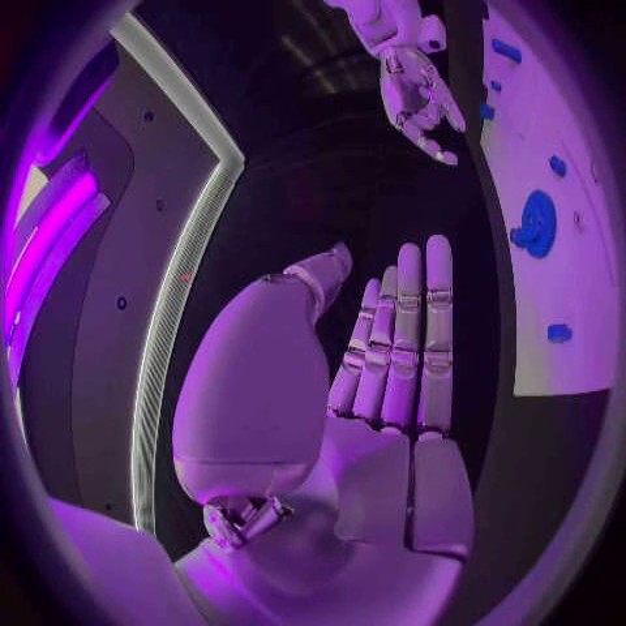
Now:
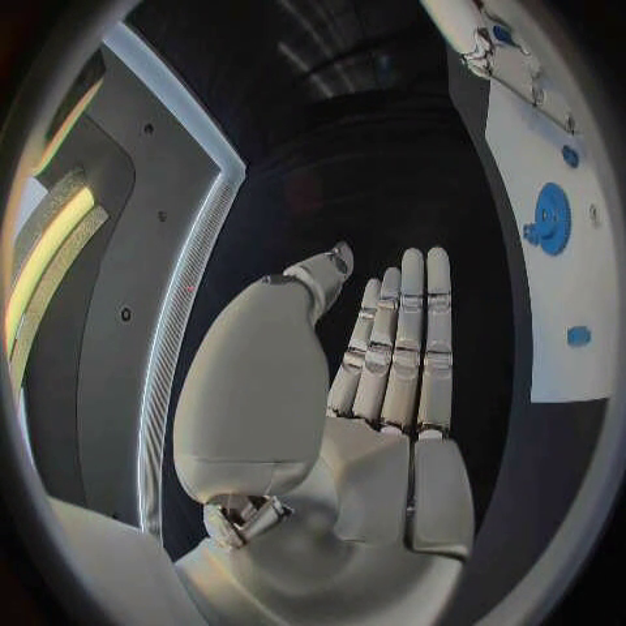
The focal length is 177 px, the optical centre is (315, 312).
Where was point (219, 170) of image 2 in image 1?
[218, 160]
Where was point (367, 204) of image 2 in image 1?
[365, 200]
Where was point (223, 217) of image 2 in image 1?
[221, 207]
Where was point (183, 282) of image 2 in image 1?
[179, 271]
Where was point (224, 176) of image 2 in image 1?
[223, 167]
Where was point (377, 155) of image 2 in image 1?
[377, 153]
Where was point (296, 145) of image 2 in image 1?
[296, 138]
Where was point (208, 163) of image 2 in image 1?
[207, 153]
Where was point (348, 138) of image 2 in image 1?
[349, 135]
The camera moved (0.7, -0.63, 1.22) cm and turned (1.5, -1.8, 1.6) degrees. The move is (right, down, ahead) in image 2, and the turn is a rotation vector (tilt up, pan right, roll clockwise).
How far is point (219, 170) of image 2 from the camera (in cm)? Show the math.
In image 1: (218, 160)
Lens distortion: too large to triangulate
Depth ≈ 127.5 cm
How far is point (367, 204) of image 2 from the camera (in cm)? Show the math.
In image 1: (365, 200)
Lens distortion: too large to triangulate
Depth ≈ 69.4 cm
